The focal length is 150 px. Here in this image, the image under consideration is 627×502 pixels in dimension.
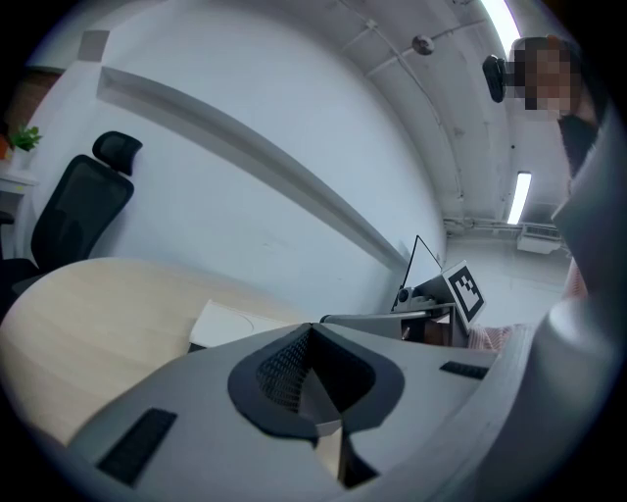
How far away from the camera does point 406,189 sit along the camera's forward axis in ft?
4.88

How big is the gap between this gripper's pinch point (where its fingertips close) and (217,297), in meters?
0.55

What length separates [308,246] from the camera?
40.38 inches

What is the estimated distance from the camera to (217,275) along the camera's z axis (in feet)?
2.38

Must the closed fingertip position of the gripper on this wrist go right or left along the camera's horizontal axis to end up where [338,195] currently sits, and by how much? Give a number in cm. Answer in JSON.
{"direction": "right", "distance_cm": 16.2}

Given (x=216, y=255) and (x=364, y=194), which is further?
(x=364, y=194)

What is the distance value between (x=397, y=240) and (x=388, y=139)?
1.08 m

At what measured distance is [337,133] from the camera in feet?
2.93

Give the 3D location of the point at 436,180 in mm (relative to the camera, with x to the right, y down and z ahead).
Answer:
(2163, -1189, 2006)

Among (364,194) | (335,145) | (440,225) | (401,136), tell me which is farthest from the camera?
(440,225)

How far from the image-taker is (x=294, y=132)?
725 millimetres

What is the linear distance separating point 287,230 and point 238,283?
0.44 metres

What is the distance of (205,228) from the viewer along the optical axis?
676 mm

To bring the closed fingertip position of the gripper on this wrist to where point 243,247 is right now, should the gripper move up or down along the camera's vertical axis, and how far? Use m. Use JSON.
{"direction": "up", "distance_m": 0.060}

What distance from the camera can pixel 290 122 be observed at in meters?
0.70

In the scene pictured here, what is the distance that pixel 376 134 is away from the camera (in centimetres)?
114.3

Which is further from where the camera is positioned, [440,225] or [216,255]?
[440,225]

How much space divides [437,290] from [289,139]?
0.92 meters

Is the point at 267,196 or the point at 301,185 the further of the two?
the point at 301,185

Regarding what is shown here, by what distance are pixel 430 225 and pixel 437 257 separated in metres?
0.92

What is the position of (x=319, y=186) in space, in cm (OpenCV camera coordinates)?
(4.7, -40.5, 92.1)

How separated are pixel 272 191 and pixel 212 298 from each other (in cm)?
66.9

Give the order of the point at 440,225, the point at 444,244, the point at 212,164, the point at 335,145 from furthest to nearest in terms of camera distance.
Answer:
the point at 444,244 > the point at 440,225 > the point at 335,145 > the point at 212,164

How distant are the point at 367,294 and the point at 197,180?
1692 millimetres

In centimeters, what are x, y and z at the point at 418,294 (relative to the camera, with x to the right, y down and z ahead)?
(13.9, 6.0, 16.6)

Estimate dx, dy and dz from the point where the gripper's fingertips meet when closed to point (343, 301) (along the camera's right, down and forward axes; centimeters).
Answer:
(26.9, 42.4, 116.7)

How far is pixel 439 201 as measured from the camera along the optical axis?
2346 millimetres
